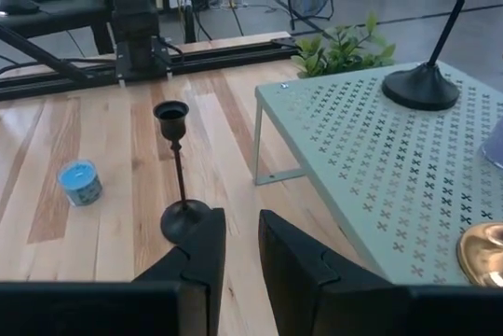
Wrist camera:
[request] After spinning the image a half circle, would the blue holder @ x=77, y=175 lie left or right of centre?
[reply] right
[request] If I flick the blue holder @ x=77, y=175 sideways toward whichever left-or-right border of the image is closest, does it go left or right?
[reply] left
